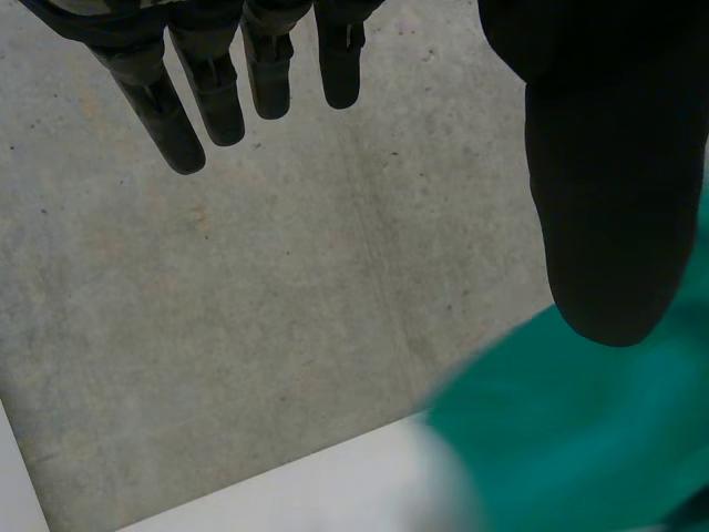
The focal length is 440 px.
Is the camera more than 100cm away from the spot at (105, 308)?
no
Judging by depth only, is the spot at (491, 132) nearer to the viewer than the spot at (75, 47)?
no
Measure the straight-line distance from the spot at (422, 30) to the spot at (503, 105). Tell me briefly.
That's roughly 18.8cm.
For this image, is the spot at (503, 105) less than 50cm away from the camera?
no
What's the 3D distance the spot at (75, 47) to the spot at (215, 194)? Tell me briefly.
Close to 27.4cm.
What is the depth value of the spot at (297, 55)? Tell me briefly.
Its depth is about 67.4cm.
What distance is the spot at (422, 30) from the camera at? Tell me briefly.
About 71.8cm.
